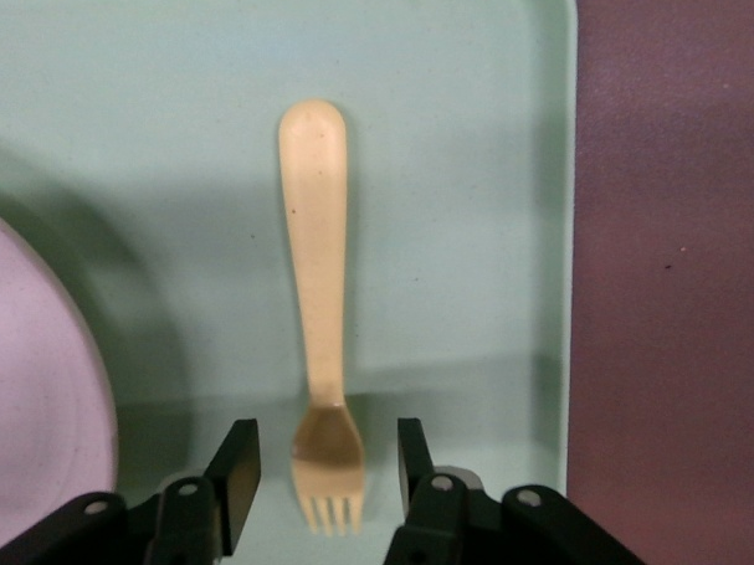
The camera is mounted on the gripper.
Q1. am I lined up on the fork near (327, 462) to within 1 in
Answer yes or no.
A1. yes

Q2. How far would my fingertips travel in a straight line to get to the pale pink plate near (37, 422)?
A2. 4.3 in away.

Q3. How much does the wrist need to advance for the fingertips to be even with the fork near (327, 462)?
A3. About 0.3 in, forward only.

